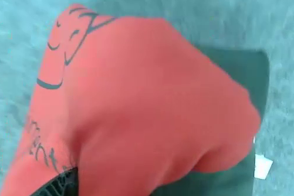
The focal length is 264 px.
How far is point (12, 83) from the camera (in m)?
0.253
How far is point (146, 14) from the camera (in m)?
0.251
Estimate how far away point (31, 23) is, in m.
0.250
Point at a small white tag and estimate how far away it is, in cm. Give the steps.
Position in the image: (264, 166)
Edge pixels: (262, 179), (264, 157)
Size in the image = sqrt((264 - 262)**2 + (179 - 157)**2) = 22 px
Actual size ~ 2.3 cm
Depth = focal length * actual size / size in the image = 264 * 2.3 / 22 = 27.6 cm
